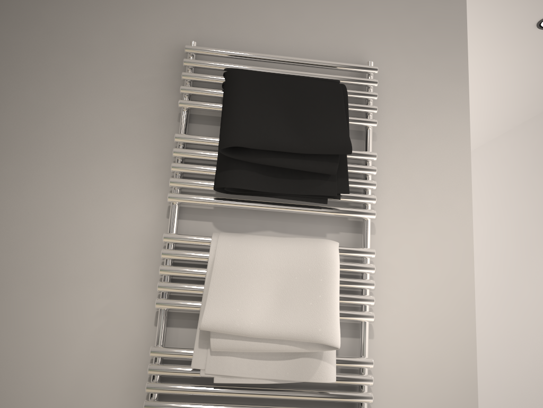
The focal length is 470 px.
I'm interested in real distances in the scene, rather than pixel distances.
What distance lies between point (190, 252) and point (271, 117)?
1.11 feet

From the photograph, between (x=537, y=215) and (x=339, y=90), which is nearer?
(x=339, y=90)

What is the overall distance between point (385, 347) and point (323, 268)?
0.25 meters

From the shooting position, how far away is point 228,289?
955 mm

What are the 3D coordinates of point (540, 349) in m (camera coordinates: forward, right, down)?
(2.76, 1.58, 0.94)

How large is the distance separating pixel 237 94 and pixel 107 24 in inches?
16.1

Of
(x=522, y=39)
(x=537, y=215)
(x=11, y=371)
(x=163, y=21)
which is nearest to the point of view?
(x=11, y=371)

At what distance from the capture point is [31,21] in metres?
1.13

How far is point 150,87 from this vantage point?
3.70 ft

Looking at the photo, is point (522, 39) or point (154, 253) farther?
point (522, 39)

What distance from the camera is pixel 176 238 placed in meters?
1.01

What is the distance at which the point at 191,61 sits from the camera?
111cm

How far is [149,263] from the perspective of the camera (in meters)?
1.04

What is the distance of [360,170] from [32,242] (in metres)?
0.75

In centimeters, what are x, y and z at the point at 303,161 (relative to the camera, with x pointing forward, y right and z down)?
(101, 7, -6)

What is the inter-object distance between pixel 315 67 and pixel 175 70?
1.12 ft

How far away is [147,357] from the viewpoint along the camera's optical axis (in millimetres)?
1001

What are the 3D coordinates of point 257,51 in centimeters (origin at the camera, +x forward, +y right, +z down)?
(118, -3, -34)

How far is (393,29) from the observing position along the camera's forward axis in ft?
4.04

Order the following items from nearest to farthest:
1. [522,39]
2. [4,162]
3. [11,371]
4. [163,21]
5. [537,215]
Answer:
[11,371] → [4,162] → [163,21] → [522,39] → [537,215]

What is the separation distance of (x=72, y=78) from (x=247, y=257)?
1.96 ft

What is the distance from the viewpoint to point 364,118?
1.17 metres

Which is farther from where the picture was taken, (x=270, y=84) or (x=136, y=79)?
(x=136, y=79)
